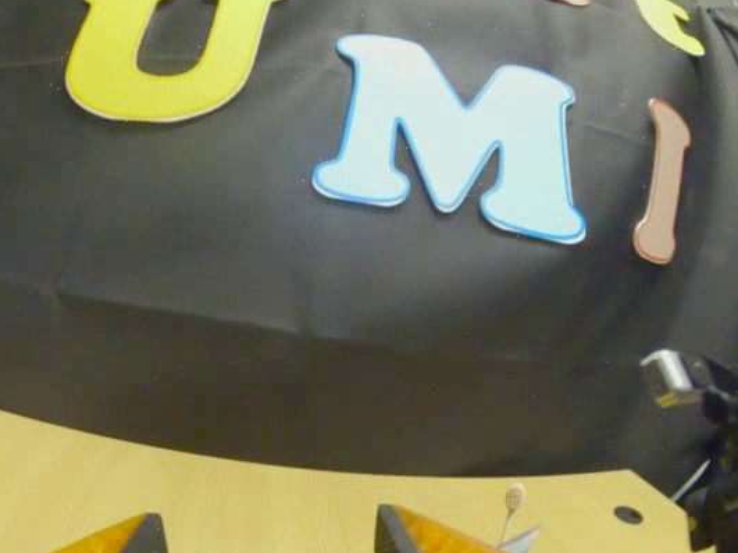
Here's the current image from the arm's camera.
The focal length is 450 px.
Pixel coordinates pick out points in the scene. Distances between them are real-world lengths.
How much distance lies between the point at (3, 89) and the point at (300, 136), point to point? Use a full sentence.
The vector from the point at (3, 89) to the point at (300, 136) has a length of 19.8 inches.
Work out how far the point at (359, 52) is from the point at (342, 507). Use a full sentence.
The real-world distance between the point at (359, 52) and the point at (342, 507) is approximately 28.5 inches.
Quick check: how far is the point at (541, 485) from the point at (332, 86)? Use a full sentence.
The segment joining the point at (541, 485) and the point at (332, 86) has a length of 29.6 inches.
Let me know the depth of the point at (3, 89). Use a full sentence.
Along the camera's viewing axis, the point at (3, 89) is 18.8 inches out.
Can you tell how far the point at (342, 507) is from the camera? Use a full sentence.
The point at (342, 507) lies at roughly 18.6 inches from the camera.
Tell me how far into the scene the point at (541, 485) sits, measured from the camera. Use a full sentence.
The point at (541, 485) sits 23.4 inches from the camera.
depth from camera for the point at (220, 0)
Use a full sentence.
As far as I can tell, the point at (220, 0) is 22.6 inches from the camera.
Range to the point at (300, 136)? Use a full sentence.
The estimated depth of the point at (300, 136) from the camera is 23.5 inches.
